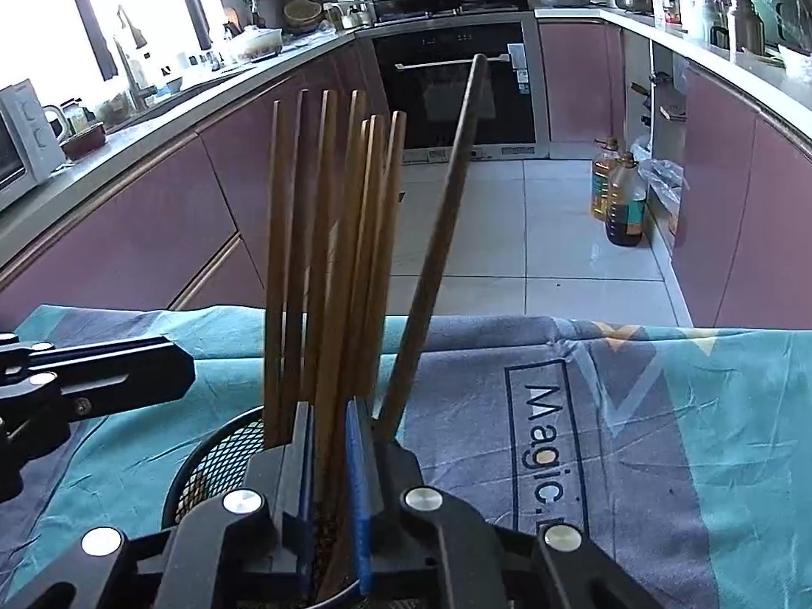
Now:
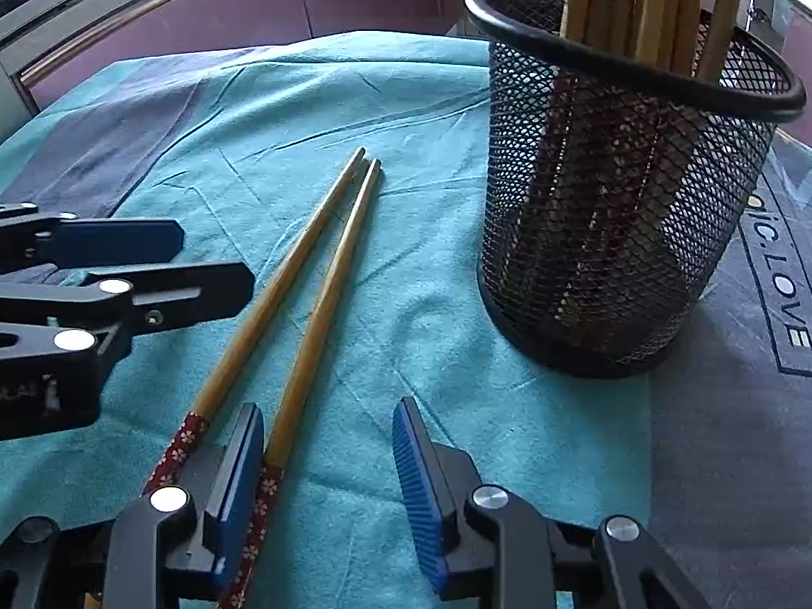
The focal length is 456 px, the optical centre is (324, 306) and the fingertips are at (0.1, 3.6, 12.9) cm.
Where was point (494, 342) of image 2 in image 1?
out of view
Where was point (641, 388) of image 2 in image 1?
out of view
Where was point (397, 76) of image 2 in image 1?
[233, 381]
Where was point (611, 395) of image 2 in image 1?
out of view
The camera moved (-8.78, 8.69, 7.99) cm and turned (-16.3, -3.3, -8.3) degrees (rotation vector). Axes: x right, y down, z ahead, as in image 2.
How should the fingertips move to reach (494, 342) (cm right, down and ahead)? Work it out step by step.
Same point in image 1: out of view, so can't triangulate
Depth by eye ≈ 13.6 cm
Right of the camera ≈ 5.3 cm
Down from the camera ≈ 1.1 cm
Offset = (right, down, depth) − fingertips = (5.3, 1.1, 13.6) − (0.1, 3.6, 12.9) = (5.2, -2.5, 0.7) cm
Would the fingertips close on that exact spot? no
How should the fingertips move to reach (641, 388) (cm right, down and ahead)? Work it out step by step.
Same point in image 1: out of view, so can't triangulate
Depth by eye ≈ 11.3 cm
Right of the camera ≈ 9.7 cm
Down from the camera ≈ 2.5 cm
Offset = (right, down, depth) − fingertips = (9.7, 2.5, 11.3) − (0.1, 3.6, 12.9) = (9.6, -1.1, -1.6) cm
Would the fingertips close on that exact spot? no
